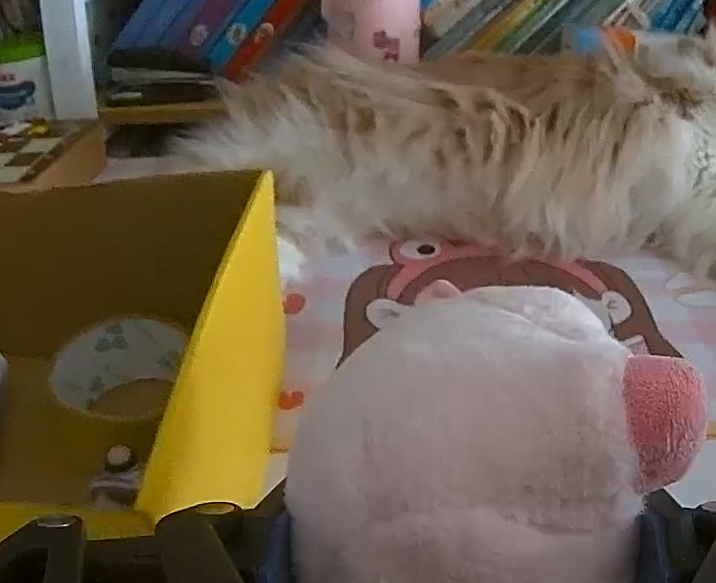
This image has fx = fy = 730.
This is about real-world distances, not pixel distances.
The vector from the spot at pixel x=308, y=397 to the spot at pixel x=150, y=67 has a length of 17.8 inches.
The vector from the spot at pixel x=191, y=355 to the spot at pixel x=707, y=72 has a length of 19.2 inches.
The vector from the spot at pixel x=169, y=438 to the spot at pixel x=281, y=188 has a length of 13.2 inches.
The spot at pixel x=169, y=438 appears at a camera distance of 7.8 inches.
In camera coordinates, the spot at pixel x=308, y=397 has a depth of 15.4 inches.
